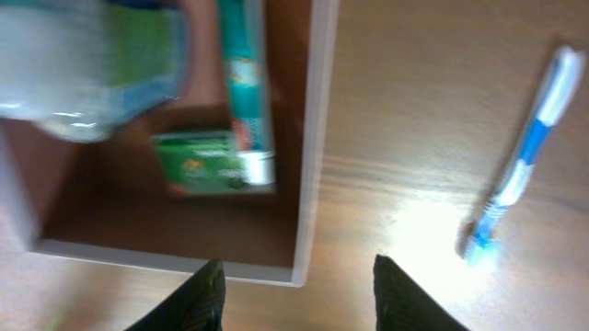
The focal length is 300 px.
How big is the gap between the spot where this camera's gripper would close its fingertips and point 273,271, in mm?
114

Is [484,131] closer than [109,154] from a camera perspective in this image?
Yes

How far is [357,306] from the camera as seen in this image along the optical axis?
322 millimetres

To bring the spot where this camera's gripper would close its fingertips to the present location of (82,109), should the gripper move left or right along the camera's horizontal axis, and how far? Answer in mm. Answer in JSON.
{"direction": "left", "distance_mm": 95}

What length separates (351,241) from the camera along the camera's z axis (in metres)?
0.286

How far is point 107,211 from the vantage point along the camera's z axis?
0.828ft

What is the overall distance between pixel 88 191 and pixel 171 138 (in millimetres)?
93

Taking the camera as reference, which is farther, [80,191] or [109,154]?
[109,154]

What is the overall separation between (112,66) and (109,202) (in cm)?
17.2

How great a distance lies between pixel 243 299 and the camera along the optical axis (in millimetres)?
335

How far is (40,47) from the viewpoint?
0.110m

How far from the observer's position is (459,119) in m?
0.228

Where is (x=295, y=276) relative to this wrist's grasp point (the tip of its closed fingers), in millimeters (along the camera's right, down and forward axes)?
(3, 39, 102)

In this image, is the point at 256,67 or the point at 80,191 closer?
the point at 256,67

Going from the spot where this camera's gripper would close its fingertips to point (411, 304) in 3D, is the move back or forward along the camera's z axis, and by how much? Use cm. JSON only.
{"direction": "back", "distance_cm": 2.8}

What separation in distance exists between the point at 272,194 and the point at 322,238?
66 mm

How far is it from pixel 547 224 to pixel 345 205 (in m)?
0.175

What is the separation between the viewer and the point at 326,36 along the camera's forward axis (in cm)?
21.2

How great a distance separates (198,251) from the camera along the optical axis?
0.218 meters

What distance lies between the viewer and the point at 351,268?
30.0 centimetres

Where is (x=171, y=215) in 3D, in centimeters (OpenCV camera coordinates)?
(-10.4, 4.4, 25.7)

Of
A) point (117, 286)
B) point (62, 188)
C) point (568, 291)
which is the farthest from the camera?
point (117, 286)

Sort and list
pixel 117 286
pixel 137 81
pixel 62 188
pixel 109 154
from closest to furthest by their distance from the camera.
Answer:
pixel 137 81
pixel 62 188
pixel 109 154
pixel 117 286

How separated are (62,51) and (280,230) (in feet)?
0.608

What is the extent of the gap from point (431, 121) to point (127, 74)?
0.679ft

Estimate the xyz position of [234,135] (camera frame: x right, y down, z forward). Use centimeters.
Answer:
(-4.3, -2.1, 22.3)

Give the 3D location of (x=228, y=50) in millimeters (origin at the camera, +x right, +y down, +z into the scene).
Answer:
(-44, -79, 206)
